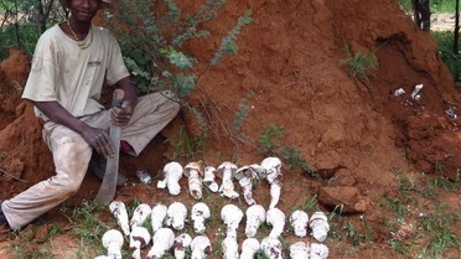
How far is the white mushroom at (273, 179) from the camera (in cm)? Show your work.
Edges: (268, 156), (276, 206)
Actual size: about 31.2 cm
Apparent size = sqrt((276 - 268)^2 + (206 - 156)^2) = 51 px
Focal length: about 750 px
Depth = focal length * actual size / apparent size = 750 * 31.2 / 51 = 458.8 cm
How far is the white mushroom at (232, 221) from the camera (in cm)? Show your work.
Edges: (232, 204), (232, 237)
Actual size: about 19.6 cm
Apparent size = 237 - 204 = 33 px
Depth = focal length * actual size / apparent size = 750 * 19.6 / 33 = 445.5 cm
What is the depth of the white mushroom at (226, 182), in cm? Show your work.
Edges: (227, 161), (229, 198)
Actual size: about 23.4 cm
Apparent size = sqrt((229 - 227)^2 + (198 - 161)^2) = 37 px
Depth = focal length * actual size / apparent size = 750 * 23.4 / 37 = 474.3 cm
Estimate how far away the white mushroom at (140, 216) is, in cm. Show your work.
Edges: (147, 203), (132, 229)
Actual size: about 17.4 cm
Apparent size = sqrt((147 - 132)^2 + (229 - 203)^2) = 30 px
Depth = focal length * actual size / apparent size = 750 * 17.4 / 30 = 435.0 cm
